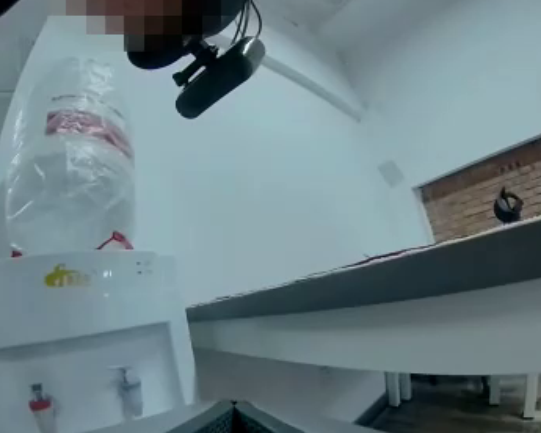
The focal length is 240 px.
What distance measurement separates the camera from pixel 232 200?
2.506ft

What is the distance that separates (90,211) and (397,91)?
2140mm

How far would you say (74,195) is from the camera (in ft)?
0.913

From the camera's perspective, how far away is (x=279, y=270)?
0.773 metres

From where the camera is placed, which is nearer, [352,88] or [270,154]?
[270,154]

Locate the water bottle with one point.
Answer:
(71, 159)

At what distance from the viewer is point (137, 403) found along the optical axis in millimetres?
200

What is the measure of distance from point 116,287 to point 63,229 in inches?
5.20

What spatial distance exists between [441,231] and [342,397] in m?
1.401

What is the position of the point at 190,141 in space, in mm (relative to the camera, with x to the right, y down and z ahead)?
(-251, -249, 753)

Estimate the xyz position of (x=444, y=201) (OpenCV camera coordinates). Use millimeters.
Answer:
(1259, -163, 1600)

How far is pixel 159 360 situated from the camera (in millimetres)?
240

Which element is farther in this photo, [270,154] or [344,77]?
[344,77]

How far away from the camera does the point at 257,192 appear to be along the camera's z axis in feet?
2.790

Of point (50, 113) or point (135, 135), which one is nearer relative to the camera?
point (50, 113)

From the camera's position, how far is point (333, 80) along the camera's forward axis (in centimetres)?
172.1

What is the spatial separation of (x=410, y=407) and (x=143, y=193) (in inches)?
62.24

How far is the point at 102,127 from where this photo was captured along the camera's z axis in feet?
1.138
